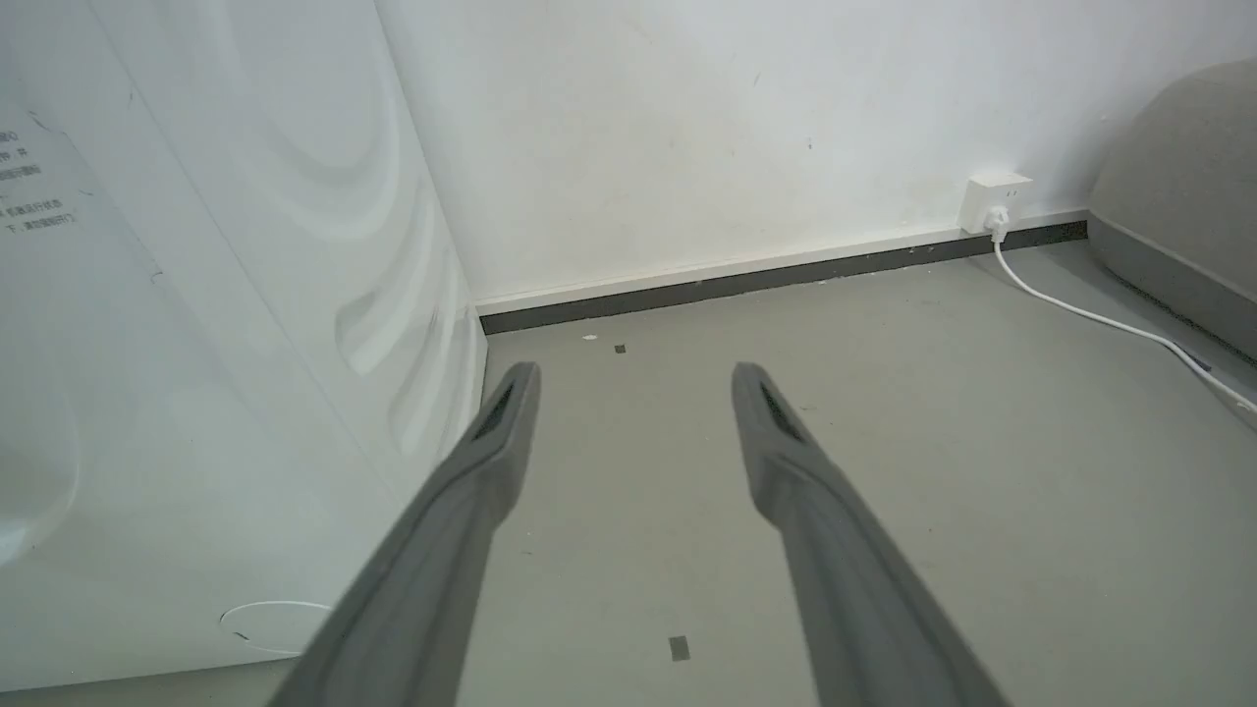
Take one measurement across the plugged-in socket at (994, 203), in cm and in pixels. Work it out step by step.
True span: about 9.7 cm
Edge pixels: (964, 194), (1020, 211)
Span in pixels = sqrt((1020 - 964)^2 + (211 - 194)^2) = 59 px
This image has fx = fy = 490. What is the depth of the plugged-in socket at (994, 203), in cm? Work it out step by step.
Depth = focal length * true span / span in pixels = 490 * 9.7 / 59 = 80.6 cm
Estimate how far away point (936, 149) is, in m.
0.763
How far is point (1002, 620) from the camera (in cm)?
43.7
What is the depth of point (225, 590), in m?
0.357
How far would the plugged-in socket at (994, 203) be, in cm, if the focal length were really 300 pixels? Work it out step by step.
Depth = focal length * true span / span in pixels = 300 * 9.7 / 59 = 49.3 cm
